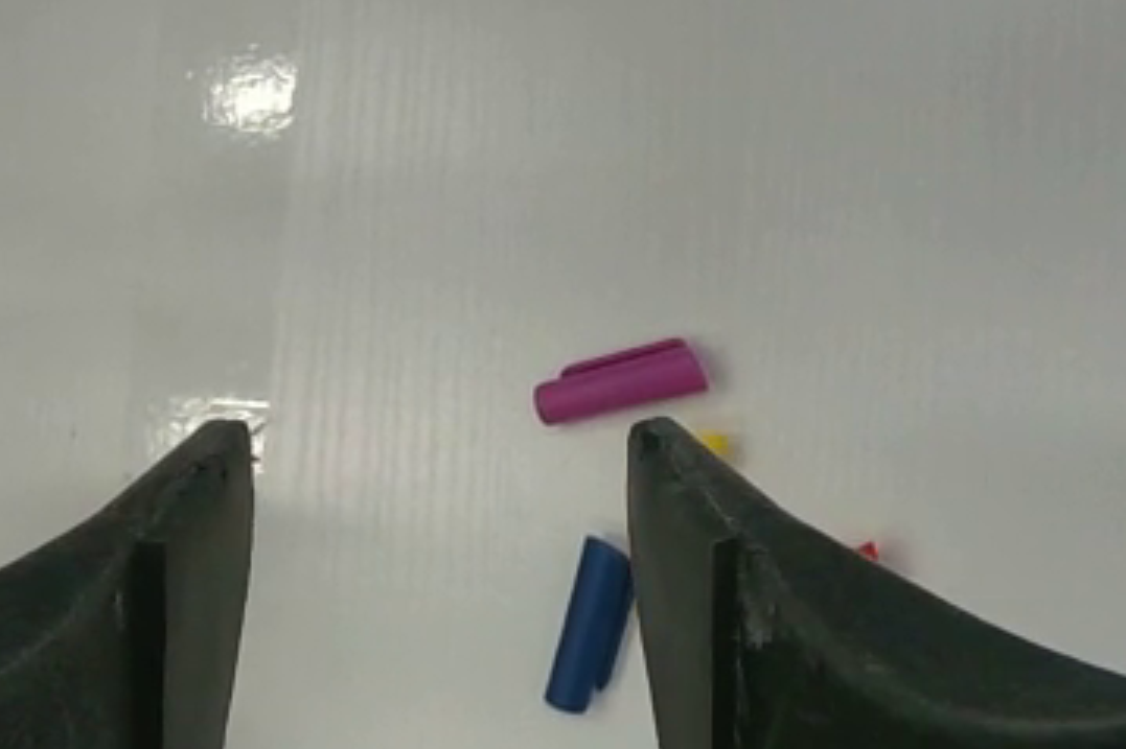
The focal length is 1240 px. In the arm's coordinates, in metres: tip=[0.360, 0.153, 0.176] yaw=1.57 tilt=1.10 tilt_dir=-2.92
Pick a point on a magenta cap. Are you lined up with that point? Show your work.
Magenta cap: pixel (653, 374)
Spot straight below the gripper: (709, 476)
Offset right in the image ≈ -0.011 m
Offset up in the image ≈ 0.024 m
Image right, in the arm's axes = (cos(yaw), sin(yaw)) = (cos(1.57), sin(1.57)) = (0.001, 1.000)
Image up, in the arm's axes = (-sin(yaw), cos(yaw)) = (-1.000, 0.001)
Move = offset right × image right + offset up × image up = -0.011 × (0.001, 1.000) + 0.024 × (-1.000, 0.001) = (-0.024, -0.011) m
Goal = tip + move = (0.360, 0.153) + (-0.024, -0.011) = (0.336, 0.142) m
Distance to move = √((-0.024)² + (-0.011)²) = 0.026 m
Lined up (within 0.02 m)? 0.026 ≥ 0.02, so no
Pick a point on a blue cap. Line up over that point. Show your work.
Blue cap: pixel (603, 587)
Spot straight below the gripper: (709, 476)
Offset right in the image ≈ -0.025 m
Offset up in the image ≈ -0.026 m
Image right, in the arm's axes = (cos(yaw), sin(yaw)) = (cos(1.57), sin(1.57)) = (0.001, 1.000)
Image up, in the arm's axes = (-sin(yaw), cos(yaw)) = (-1.000, 0.001)
Move = offset right × image right + offset up × image up = -0.025 × (0.001, 1.000) + (-0.026) × (-1.000, 0.001) = (0.026, -0.025) m
Goal = tip + move = (0.360, 0.153) + (0.026, -0.025) = (0.386, 0.128) m
Distance to move = √(0.026² + (-0.025)²) = 0.036 m
Lined up before moving (within 0.02 m)? 0.036 ≥ 0.02, so no
